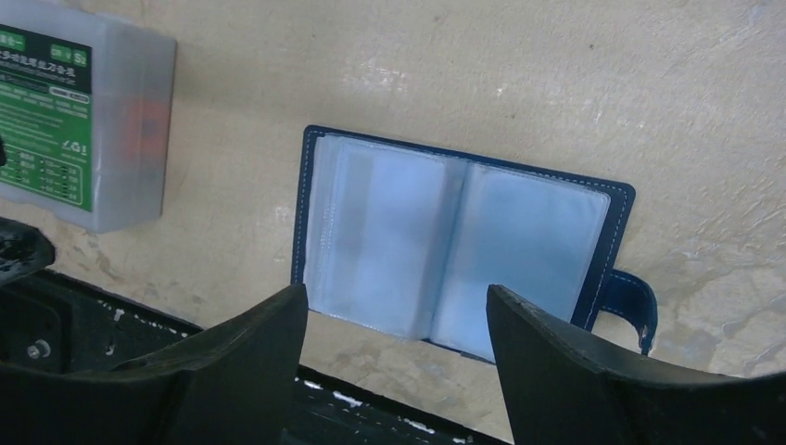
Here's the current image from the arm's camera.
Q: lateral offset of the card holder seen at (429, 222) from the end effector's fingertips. right by 0.016 m
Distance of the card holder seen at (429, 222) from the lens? 0.192 m
